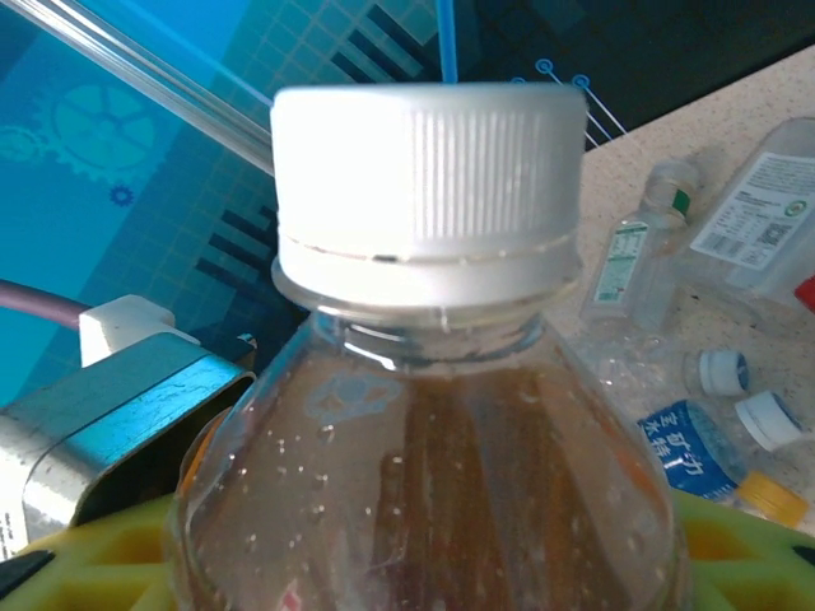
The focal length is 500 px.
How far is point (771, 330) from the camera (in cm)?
33.6
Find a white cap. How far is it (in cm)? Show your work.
Location: (722, 368)
Edge pixels: (723, 350), (723, 395)
Apparent span = 395 - 350 = 45 px
True span ≈ 2.9 cm
Depth = focal length * true span / apparent span = 500 * 2.9 / 45 = 32.2 cm
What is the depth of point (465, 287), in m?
0.063
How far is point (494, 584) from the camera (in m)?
0.053
